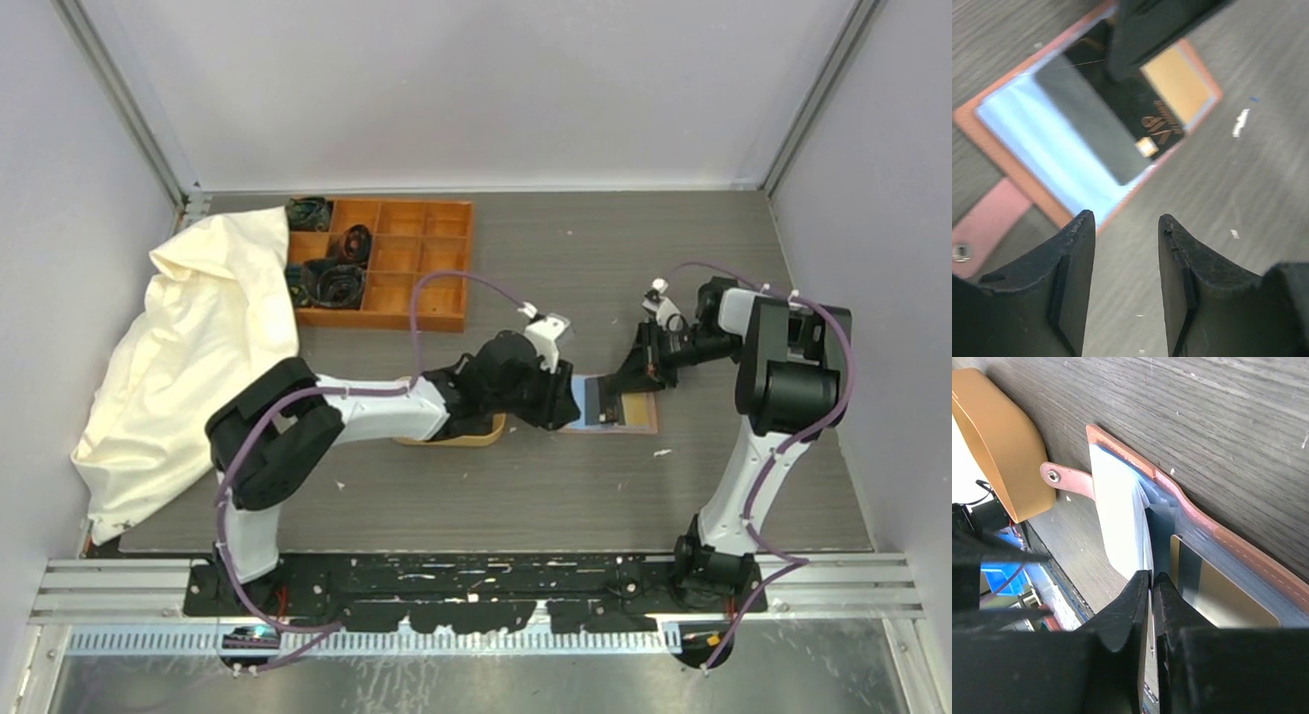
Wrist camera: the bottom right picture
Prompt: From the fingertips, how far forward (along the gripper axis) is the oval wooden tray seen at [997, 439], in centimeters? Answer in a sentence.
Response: Along where the gripper points, the separation between its tips and the oval wooden tray seen at [997, 439] is 13.3 centimeters.

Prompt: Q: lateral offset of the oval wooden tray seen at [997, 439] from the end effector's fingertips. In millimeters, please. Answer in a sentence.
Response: The lateral shift required before the jaws line up with the oval wooden tray seen at [997, 439] is 118 millimeters left.

